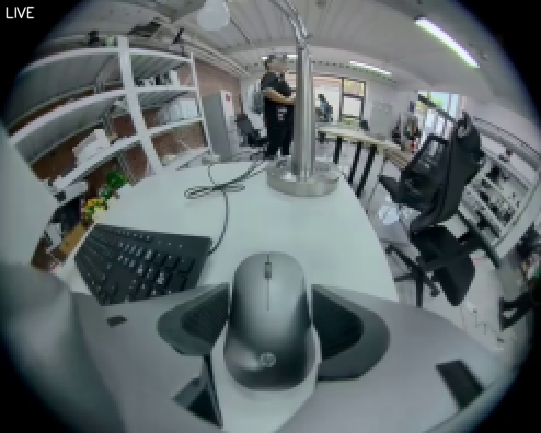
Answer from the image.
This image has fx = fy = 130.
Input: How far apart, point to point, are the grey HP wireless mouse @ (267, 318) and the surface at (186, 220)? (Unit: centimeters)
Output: 20.2 centimeters
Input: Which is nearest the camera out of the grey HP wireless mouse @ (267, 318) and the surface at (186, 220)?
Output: the grey HP wireless mouse @ (267, 318)
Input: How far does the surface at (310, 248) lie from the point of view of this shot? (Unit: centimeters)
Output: 15.3 centimeters
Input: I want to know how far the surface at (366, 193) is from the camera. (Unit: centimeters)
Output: 155.1 centimeters
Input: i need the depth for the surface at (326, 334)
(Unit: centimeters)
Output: 6.6 centimeters
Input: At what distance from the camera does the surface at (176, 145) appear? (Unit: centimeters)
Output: 164.5 centimeters
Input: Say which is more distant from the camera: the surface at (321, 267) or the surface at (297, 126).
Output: the surface at (297, 126)
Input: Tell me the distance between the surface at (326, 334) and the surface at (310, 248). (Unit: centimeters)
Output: 9.8 centimeters
